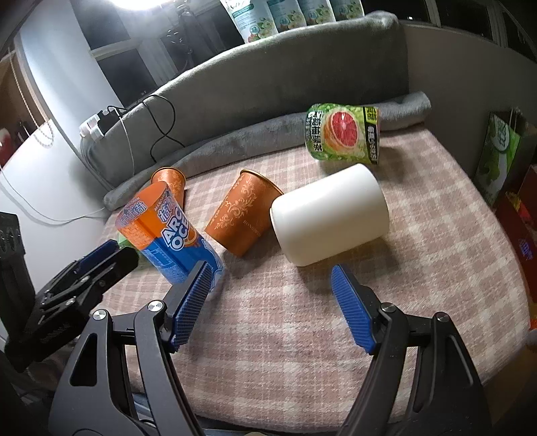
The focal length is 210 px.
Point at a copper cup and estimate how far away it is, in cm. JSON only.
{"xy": [241, 215], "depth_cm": 21.2}
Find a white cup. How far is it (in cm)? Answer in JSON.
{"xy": [329, 218], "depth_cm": 16.0}
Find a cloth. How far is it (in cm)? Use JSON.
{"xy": [436, 255], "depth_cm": 15.1}
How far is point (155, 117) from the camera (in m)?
0.357
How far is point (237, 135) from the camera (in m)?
0.359
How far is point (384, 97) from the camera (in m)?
0.303
